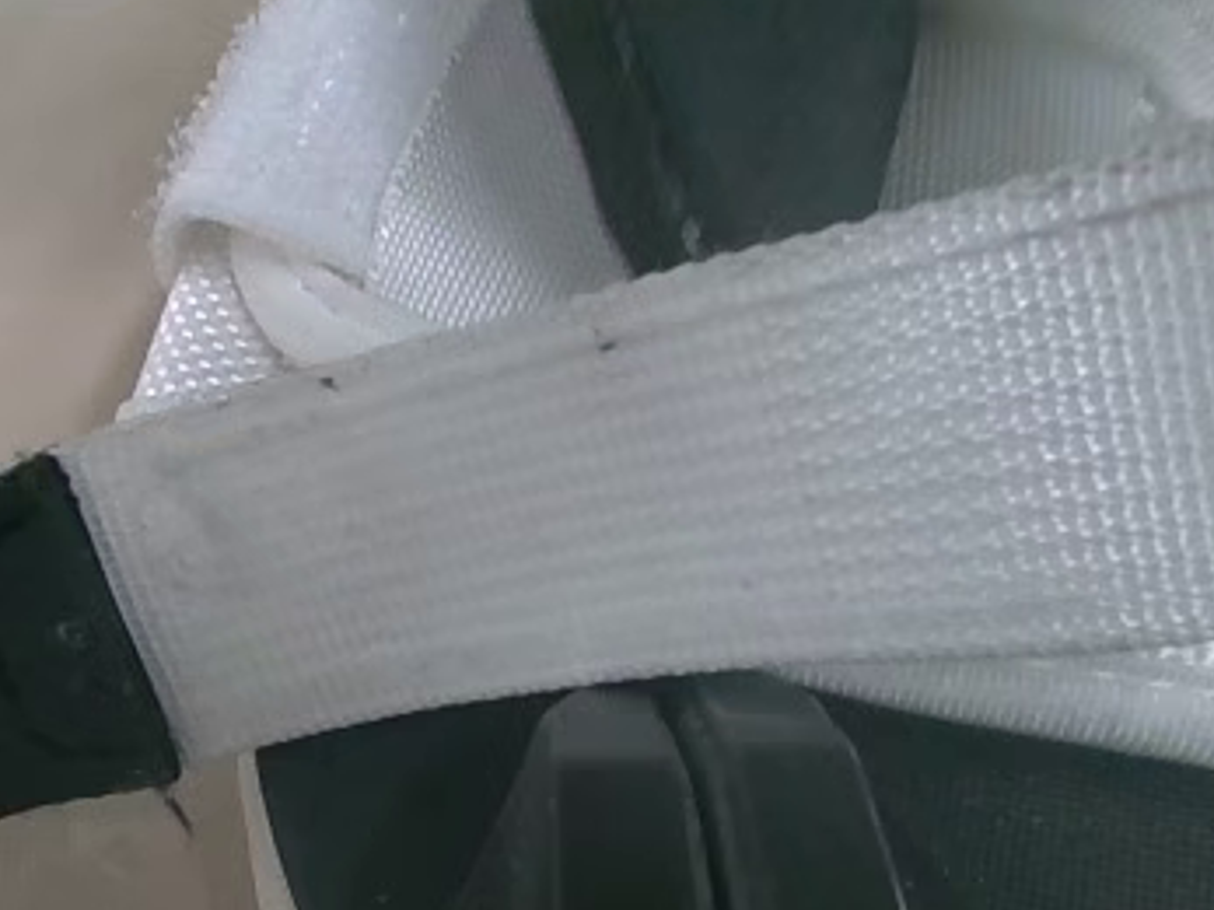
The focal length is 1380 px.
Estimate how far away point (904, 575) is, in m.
0.082
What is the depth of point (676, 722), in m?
0.083
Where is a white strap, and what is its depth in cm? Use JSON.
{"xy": [1180, 393], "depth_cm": 7.7}
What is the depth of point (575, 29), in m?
0.084
